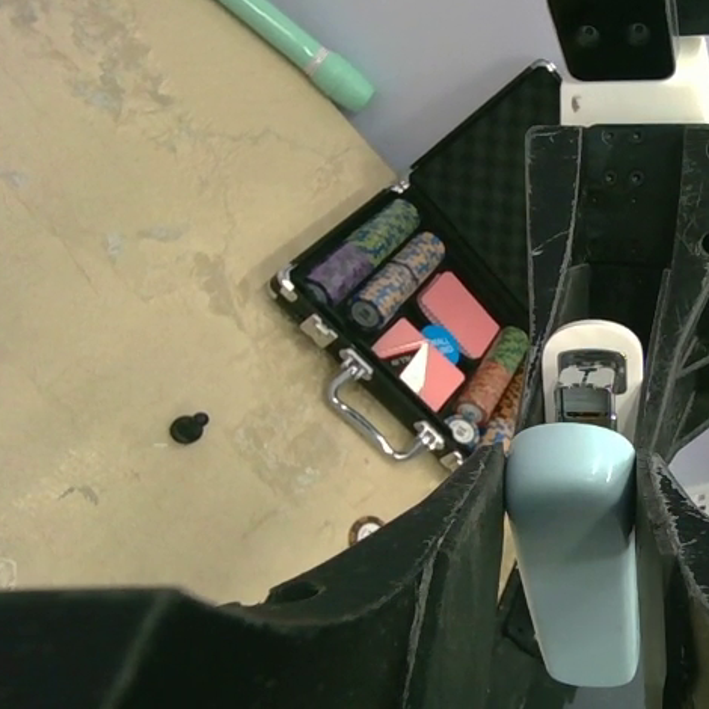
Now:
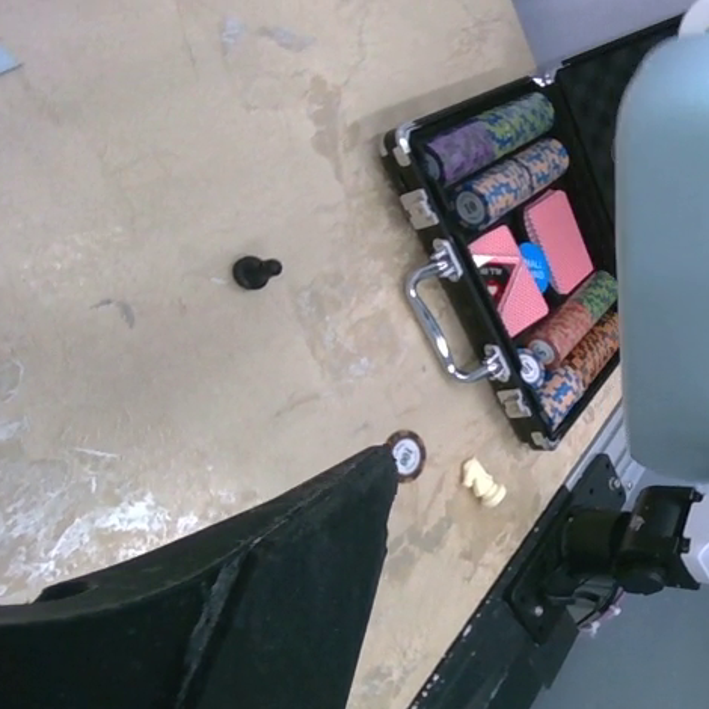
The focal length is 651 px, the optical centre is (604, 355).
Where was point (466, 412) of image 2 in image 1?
[417, 485]
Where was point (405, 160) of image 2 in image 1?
[292, 296]
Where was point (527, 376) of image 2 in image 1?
[462, 438]
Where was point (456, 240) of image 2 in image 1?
[358, 346]
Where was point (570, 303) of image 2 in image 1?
[485, 364]
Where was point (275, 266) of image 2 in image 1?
[202, 417]
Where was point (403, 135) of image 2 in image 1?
[284, 276]
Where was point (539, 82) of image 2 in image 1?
[397, 189]
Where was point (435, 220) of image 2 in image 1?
[334, 336]
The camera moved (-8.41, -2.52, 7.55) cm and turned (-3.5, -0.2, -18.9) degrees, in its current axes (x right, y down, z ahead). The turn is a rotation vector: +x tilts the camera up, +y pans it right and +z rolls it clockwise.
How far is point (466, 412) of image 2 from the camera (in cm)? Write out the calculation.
Match in image 1: (417, 485)
Lens distortion: small
Corrected for the turn = (417, 485) rotated by (3.5, 0.2, 18.9) degrees = (395, 378)
Disparity in x = 395 - 466 = -71 px
Pixels from centre = 395 - 604 = -209 px
Depth = (focal length * move right - pixels from centre * move ahead) / disparity = (651 * (-8.41) - (-209) * 7.55) / (-71) = (-5474.91 - (-1577.95)) / (-71) = -3896.96 / (-71) = 54.9 cm
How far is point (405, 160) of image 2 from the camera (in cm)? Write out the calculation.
Match in image 1: (292, 296)
Lens distortion: small
Corrected for the turn = (292, 296) rotated by (3.5, 0.2, 18.9) degrees = (334, 158)
Disparity in x = 334 - 405 = -71 px
Pixels from centre = 334 - 604 = -270 px
Depth = (focal length * move right - pixels from centre * move ahead) / disparity = (651 * (-8.41) - (-270) * 7.55) / (-71) = (-5474.91 - (-2038.5)) / (-71) = -3436.41 / (-71) = 48.4 cm
